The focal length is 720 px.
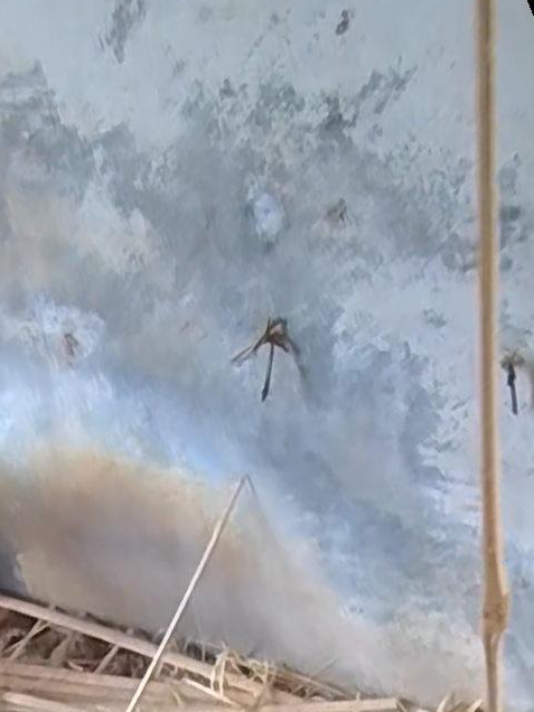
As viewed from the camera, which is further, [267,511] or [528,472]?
[267,511]

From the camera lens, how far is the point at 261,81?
0.68m

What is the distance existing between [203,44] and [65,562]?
0.79 meters

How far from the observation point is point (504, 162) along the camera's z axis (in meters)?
0.62

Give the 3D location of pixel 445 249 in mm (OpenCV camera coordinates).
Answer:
(165, -99, 674)

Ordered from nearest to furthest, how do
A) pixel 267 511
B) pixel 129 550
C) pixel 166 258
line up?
pixel 166 258 → pixel 267 511 → pixel 129 550

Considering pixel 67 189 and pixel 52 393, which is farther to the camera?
pixel 52 393

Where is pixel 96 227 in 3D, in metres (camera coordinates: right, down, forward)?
(-0.194, -0.146, 0.817)

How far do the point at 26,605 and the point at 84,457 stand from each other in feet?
1.05

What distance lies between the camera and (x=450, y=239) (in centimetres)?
66.7

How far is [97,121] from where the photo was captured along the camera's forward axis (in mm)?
746

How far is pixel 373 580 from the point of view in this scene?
0.88m

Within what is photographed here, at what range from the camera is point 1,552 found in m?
1.15

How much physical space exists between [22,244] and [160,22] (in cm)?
33.7

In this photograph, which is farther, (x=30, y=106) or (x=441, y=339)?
(x=30, y=106)

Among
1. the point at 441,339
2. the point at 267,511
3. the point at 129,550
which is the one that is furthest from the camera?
the point at 129,550

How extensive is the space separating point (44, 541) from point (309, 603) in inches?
17.23

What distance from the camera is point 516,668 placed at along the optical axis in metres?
0.83

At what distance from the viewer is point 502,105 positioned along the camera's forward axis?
0.60 m

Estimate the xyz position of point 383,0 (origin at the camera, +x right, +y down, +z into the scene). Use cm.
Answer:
(9.6, -29.4, 60.2)

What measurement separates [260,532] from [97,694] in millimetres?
330

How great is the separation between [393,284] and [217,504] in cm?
38.8

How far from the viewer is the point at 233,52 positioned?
677 millimetres
